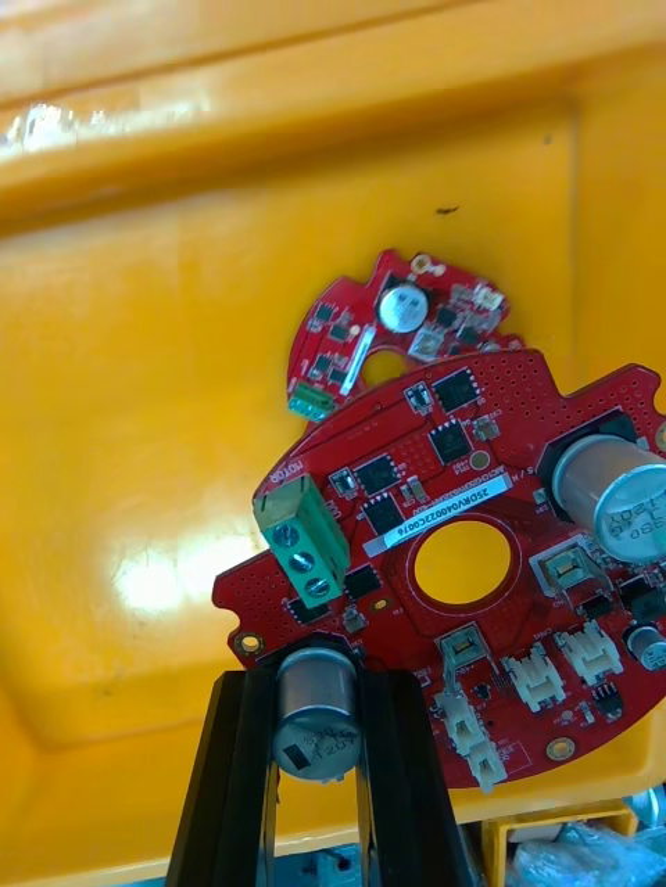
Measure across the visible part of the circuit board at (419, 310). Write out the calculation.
Actual span ≈ 8.0 cm
Opposite edges: (288, 359), (493, 284)
Apparent span = √((493 - 288)² + (359 - 284)²) = 218 px
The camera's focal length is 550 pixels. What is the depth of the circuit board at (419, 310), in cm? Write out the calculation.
Depth = focal length · actual span / apparent span = 550 · 8.0 / 218 = 20.2 cm
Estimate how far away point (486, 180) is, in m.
0.191
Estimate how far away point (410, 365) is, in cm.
21.1
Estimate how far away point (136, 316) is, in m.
0.204
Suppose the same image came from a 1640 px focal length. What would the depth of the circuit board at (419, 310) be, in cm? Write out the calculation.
Depth = focal length · actual span / apparent span = 1640 · 8.0 / 218 = 60.2 cm
